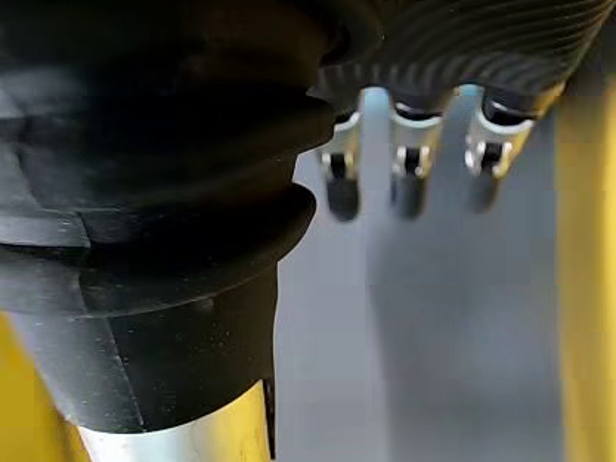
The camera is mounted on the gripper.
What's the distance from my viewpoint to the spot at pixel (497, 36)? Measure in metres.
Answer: Estimated at 0.084 metres.
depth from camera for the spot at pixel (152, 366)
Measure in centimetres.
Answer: About 7.2 centimetres from the camera.
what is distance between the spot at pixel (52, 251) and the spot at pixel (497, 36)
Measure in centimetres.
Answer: roughly 8.2 centimetres
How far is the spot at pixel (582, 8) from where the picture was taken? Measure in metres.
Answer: Close to 0.078 metres.
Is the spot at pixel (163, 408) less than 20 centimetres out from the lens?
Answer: yep
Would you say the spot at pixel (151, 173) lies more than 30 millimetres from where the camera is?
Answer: yep
